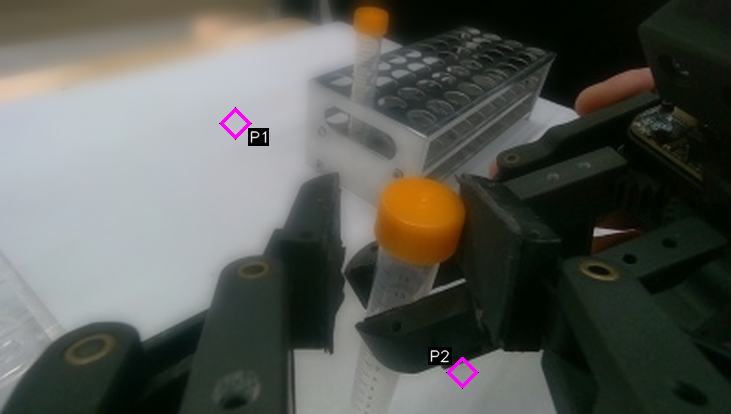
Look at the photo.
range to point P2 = 21.0 cm
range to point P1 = 36.4 cm
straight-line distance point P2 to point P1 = 28.3 cm
